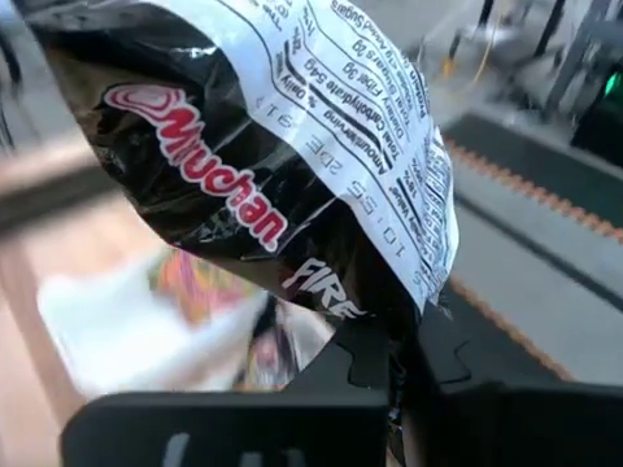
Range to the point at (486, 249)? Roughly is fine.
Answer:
approximately 5 feet
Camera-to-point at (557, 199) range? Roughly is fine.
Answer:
approximately 6 feet
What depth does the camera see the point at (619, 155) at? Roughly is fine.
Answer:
approximately 6 feet
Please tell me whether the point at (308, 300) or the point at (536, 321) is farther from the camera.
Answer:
the point at (536, 321)
